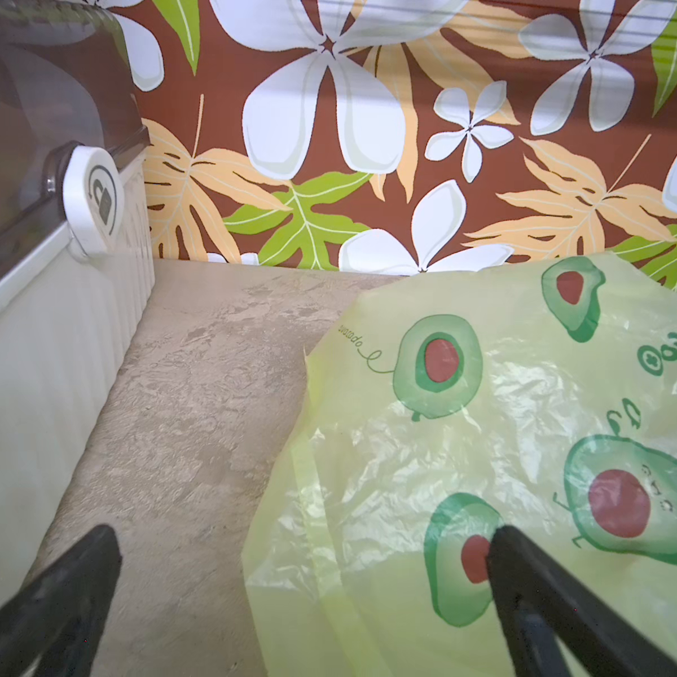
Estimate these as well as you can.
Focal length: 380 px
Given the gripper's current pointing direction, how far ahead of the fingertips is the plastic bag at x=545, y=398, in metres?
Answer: 0.087 m.
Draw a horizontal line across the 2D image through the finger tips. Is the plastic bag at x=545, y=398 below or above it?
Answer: Above.
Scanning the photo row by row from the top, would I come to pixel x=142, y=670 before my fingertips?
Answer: No.
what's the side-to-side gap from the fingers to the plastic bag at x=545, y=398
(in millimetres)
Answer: Right by 116 mm.
